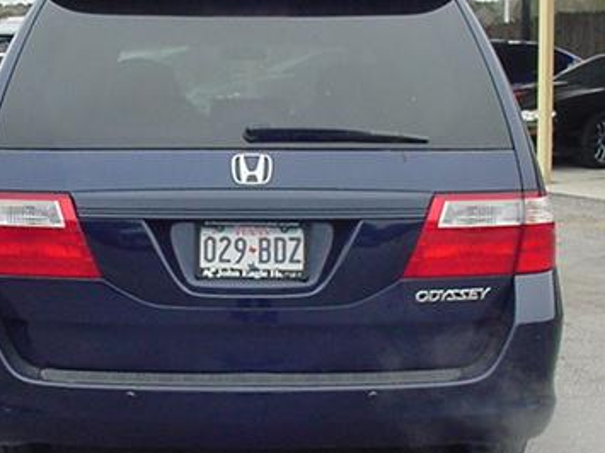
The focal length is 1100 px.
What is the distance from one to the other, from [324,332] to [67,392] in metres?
0.79

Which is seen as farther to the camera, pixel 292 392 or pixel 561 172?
pixel 561 172

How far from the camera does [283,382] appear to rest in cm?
328

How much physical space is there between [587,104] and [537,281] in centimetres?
1153

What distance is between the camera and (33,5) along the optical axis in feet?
12.0

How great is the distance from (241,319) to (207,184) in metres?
0.41

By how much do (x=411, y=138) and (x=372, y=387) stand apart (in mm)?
761

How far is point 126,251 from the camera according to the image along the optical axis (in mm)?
3232

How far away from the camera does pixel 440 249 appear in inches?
130

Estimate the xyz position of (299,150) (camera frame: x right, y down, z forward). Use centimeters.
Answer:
(-1, -23, 329)

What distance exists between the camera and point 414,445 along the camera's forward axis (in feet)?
11.3

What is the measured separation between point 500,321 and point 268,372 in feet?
2.39

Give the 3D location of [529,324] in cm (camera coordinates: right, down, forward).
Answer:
(69, 30, 339)

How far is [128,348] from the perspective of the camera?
328 cm

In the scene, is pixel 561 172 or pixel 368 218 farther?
pixel 561 172

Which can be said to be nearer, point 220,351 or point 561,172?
point 220,351

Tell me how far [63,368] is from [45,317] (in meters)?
0.17

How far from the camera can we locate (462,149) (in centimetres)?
337

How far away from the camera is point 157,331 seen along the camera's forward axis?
10.7 ft

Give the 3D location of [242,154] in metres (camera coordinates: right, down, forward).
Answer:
(-0.18, -0.22, 3.27)

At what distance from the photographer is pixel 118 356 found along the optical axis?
10.8 ft
